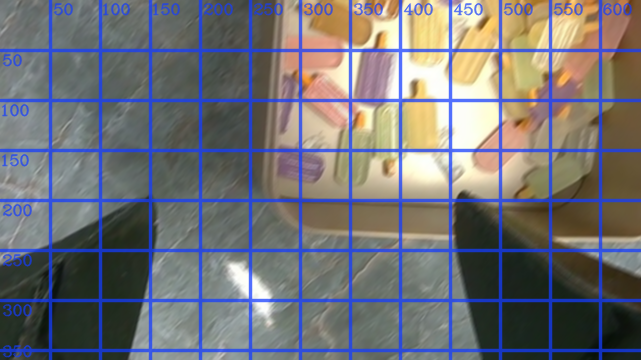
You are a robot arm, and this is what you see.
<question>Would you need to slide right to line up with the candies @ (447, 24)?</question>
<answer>yes</answer>
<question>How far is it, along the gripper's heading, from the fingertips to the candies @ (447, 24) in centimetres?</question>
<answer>12 cm</answer>
